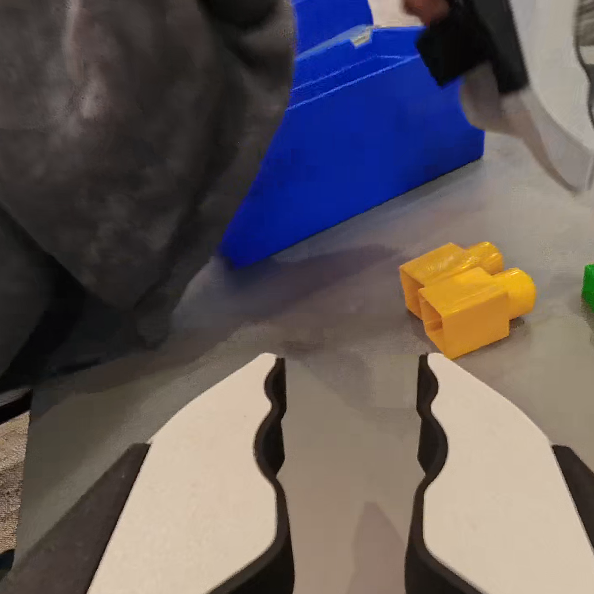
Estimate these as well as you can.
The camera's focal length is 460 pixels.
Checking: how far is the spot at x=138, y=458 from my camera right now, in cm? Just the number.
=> 8.8
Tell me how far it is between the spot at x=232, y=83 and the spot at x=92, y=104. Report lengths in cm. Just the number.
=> 6.1
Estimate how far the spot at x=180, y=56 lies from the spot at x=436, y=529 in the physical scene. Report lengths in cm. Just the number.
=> 21.5
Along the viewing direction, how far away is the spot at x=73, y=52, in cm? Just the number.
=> 22.0
